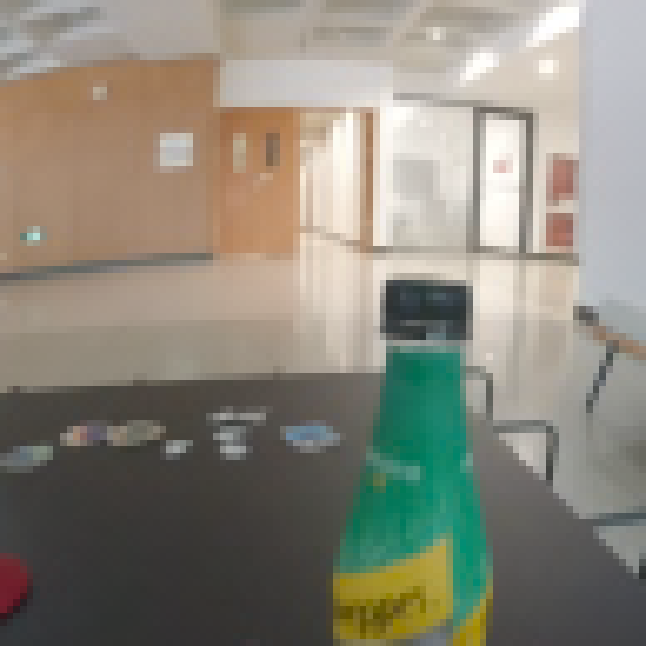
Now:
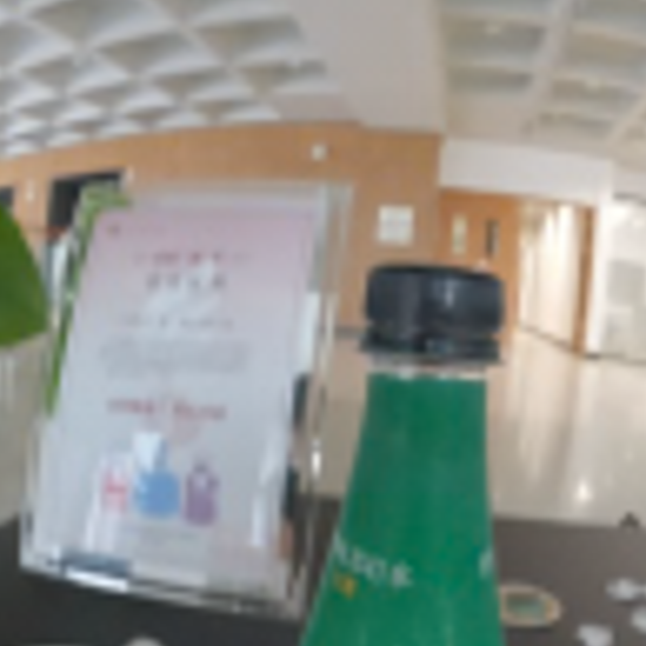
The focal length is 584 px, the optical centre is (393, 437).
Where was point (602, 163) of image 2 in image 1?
[381, 67]
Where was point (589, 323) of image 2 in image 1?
[376, 219]
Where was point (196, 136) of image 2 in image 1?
out of view
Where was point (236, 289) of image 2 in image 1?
out of view
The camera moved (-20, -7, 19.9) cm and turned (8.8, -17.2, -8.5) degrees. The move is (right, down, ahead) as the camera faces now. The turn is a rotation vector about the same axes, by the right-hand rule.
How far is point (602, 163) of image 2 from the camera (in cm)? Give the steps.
In image 1: (381, 67)
Lens distortion: too large to triangulate
Estimated depth ≈ 629.3 cm
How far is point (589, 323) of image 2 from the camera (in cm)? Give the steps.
In image 1: (376, 219)
Lens distortion: too large to triangulate
Estimated depth ≈ 640.5 cm
